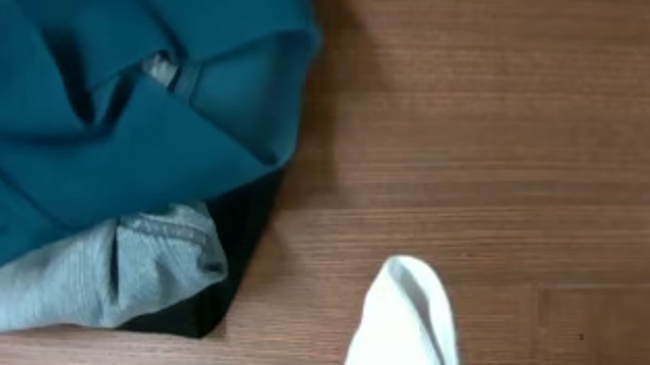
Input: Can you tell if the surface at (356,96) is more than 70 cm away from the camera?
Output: Nope.
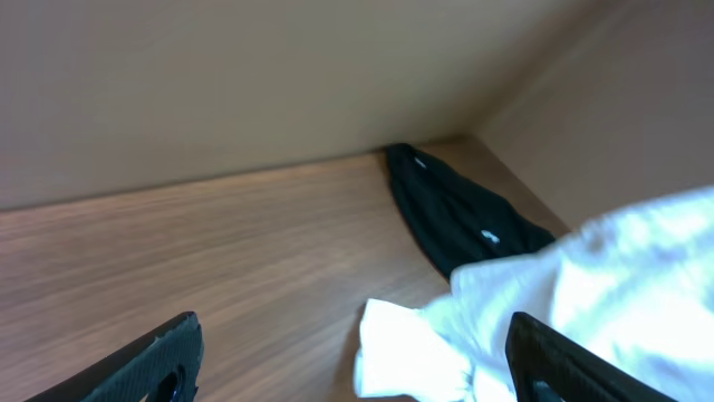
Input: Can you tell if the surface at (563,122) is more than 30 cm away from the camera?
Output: Yep.
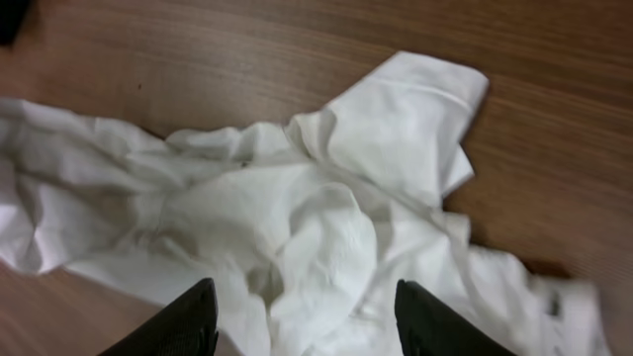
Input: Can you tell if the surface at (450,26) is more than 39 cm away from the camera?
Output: Nope.
